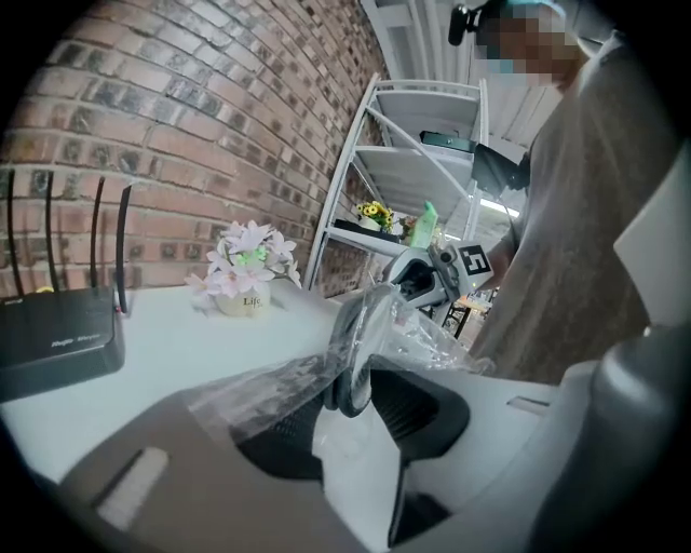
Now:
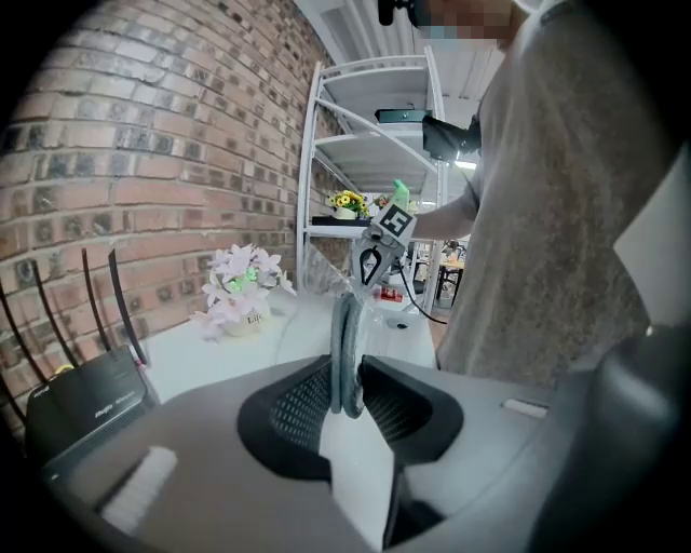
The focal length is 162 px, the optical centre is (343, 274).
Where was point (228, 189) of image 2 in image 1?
[261, 168]
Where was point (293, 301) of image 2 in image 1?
[296, 296]
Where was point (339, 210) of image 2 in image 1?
[364, 219]
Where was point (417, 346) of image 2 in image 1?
hidden
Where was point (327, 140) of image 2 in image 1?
[368, 149]
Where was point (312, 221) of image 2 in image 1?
[335, 224]
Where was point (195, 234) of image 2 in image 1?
[217, 202]
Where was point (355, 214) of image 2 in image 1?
[379, 227]
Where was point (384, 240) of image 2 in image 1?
moved
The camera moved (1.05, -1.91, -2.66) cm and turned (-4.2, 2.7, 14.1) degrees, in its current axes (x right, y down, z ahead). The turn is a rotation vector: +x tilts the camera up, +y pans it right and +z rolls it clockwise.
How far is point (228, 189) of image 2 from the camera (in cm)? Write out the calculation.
In image 1: (261, 168)
Lens distortion: too large to triangulate
Estimated depth ≈ 40.2 cm
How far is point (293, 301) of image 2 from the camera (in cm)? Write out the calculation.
In image 1: (296, 296)
Lens distortion: small
Corrected for the turn = (296, 296) rotated by (4.2, -2.7, -14.1) degrees = (294, 296)
Shift in y = 296 - 301 = -5 px, too small to triangulate
Estimated depth ≈ 54.4 cm
